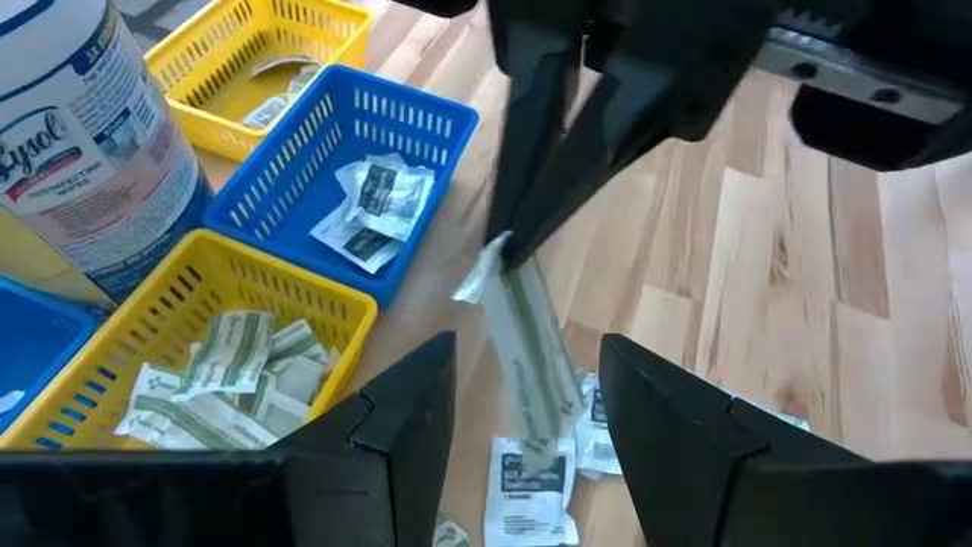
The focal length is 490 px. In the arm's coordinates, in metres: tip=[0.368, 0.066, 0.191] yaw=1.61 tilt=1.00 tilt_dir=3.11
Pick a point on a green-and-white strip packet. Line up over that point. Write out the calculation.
Green-and-white strip packet: pixel (532, 357)
Going straight down, the gripper lands at: (517, 406)
Offset right in the picture ≈ 0.003 m
Offset up in the picture ≈ 0.011 m
Picture right, in the arm's axes = (cos(yaw), sin(yaw)) = (cos(1.61), sin(1.61)) = (-0.039, 0.999)
Picture up, in the arm's axes = (-sin(yaw), cos(yaw)) = (-0.999, -0.039)
Move = offset right * picture right + offset up * picture up = 0.003 * (-0.039, 0.999) + 0.011 * (-0.999, -0.039) = (-0.011, 0.003) m
Goal = tip + move = (0.368, 0.066) + (-0.011, 0.003) = (0.357, 0.069) m
Distance to move = sqrt((-0.011)^2 + 0.003^2) = 0.011 m
Already lined up (within 0.02 m)? 0.011 < 0.02, so yes
